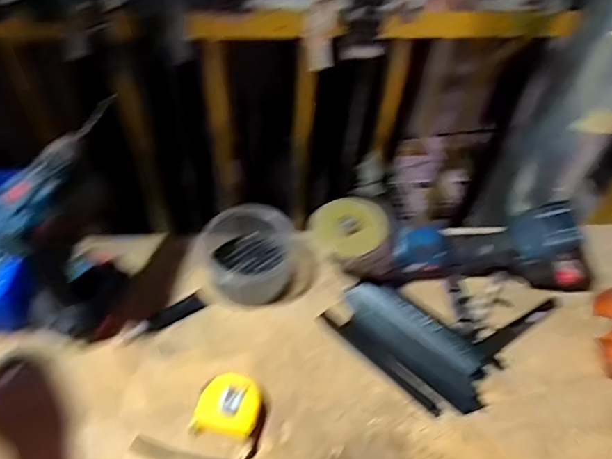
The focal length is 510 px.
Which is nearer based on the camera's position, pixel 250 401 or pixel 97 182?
pixel 250 401

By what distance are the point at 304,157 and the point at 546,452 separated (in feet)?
1.911

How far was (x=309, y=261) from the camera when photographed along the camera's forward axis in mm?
699

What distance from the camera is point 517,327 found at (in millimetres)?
661

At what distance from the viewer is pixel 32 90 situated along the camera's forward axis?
0.799 metres

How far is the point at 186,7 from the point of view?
629 mm

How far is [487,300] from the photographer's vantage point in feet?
2.262

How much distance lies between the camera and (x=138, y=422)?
570 millimetres

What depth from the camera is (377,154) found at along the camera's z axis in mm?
923

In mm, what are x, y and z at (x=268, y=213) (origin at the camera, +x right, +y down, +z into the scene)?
(-51, -22, 680)

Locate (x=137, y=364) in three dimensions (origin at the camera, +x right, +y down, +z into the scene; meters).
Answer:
(-0.203, 0.163, 0.609)

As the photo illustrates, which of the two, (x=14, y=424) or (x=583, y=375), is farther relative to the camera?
(x=583, y=375)

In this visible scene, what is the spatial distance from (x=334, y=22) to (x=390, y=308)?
38.3 centimetres

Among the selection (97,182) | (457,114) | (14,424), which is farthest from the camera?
(457,114)

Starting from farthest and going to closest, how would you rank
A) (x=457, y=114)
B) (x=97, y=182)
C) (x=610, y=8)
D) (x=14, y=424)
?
1. (x=457, y=114)
2. (x=97, y=182)
3. (x=610, y=8)
4. (x=14, y=424)

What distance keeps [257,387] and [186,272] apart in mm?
186

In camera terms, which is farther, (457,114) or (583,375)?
(457,114)

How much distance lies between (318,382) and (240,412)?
0.320ft

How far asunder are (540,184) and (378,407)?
432 millimetres

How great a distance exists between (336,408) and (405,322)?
0.463 feet

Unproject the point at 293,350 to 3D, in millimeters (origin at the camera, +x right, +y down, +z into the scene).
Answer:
(-15, 150, 626)

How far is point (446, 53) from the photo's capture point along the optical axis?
1.745 metres

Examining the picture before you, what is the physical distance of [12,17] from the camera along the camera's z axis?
615mm
